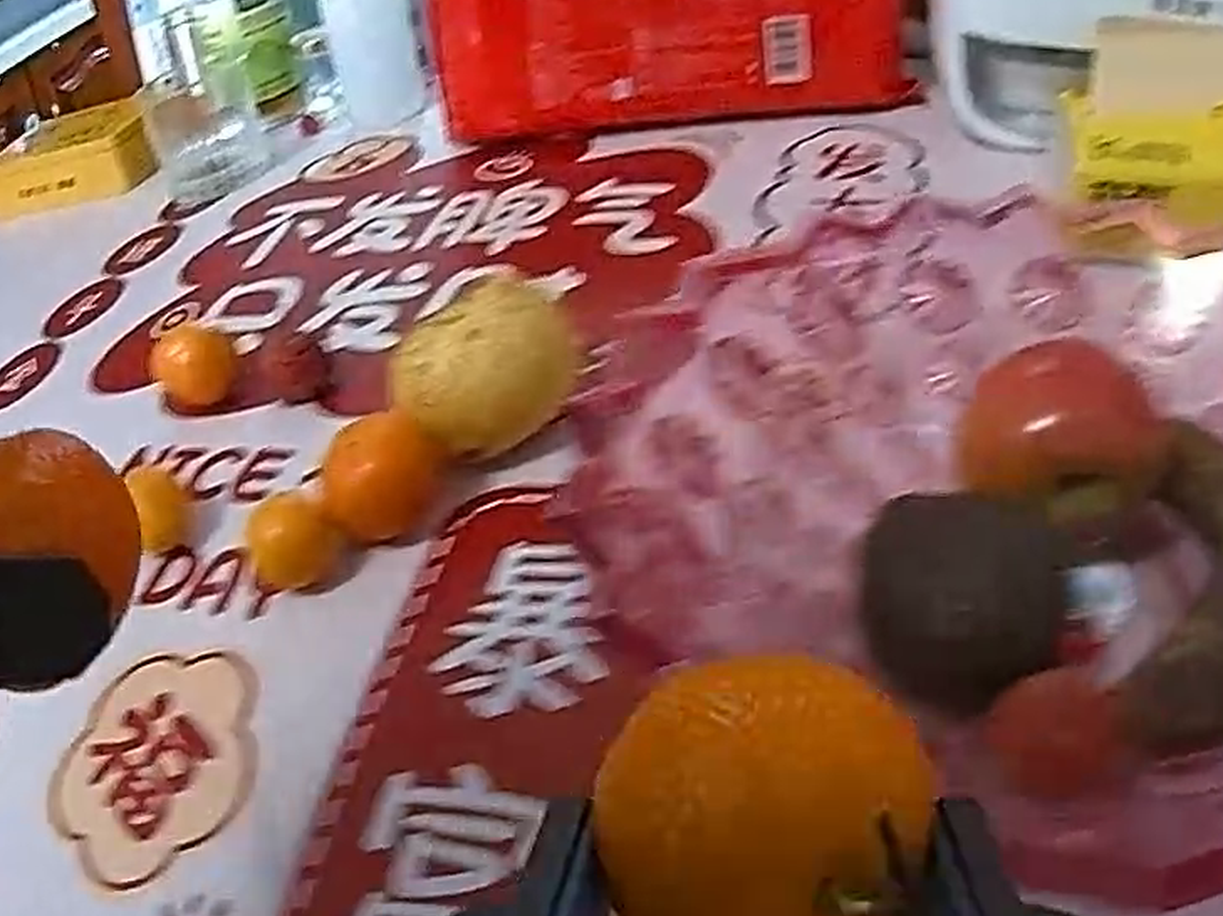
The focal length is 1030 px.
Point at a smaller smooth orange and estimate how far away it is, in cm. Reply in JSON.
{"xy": [769, 821], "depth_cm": 10.0}
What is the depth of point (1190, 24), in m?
0.435
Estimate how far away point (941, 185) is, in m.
0.515
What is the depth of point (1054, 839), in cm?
19.6
